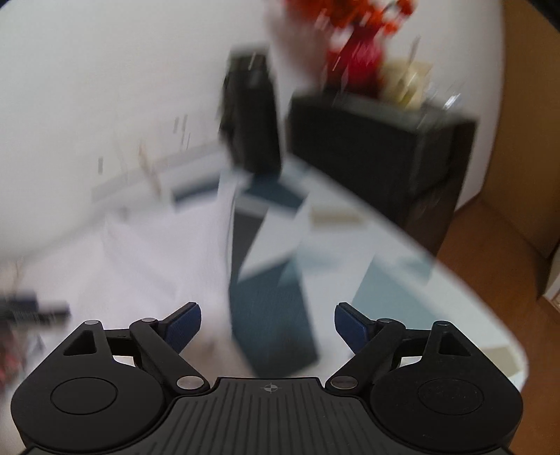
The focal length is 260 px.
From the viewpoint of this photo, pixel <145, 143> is 43.5 cm away.
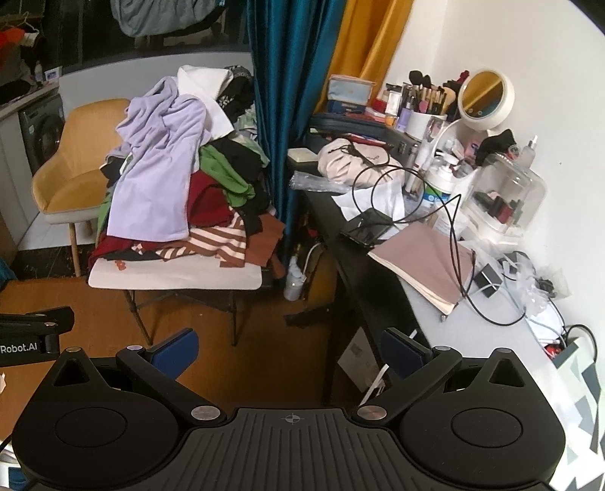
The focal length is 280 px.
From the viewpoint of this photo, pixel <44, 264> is 127.7 cm away.
